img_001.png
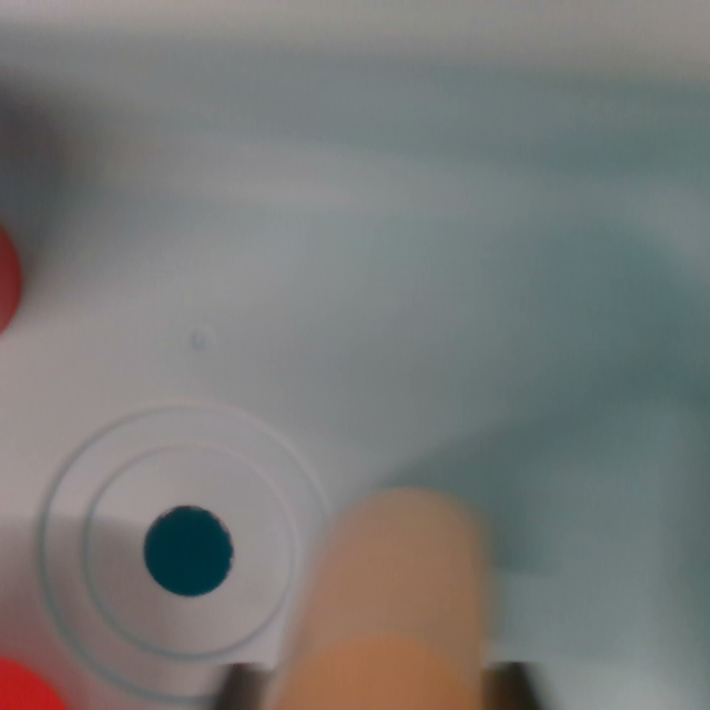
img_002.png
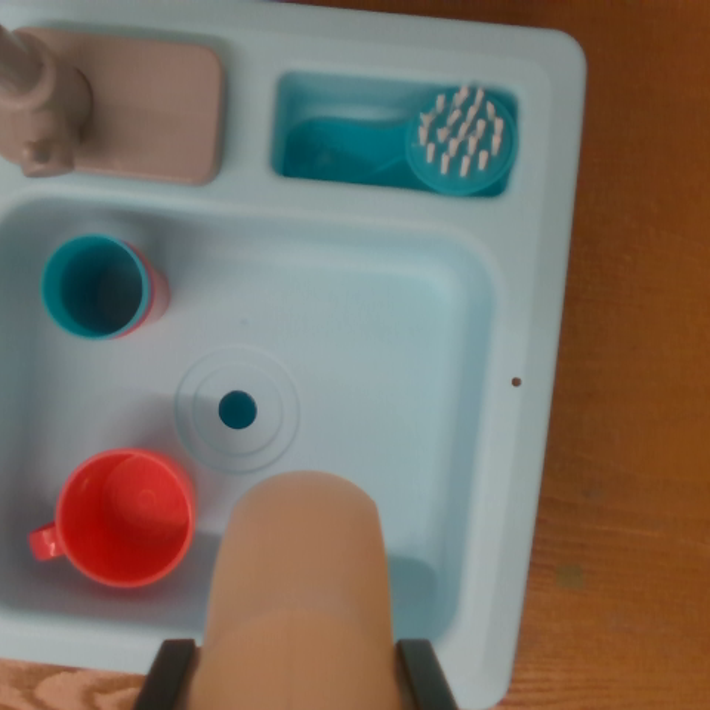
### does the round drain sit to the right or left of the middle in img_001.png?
left

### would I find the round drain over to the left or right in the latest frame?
left

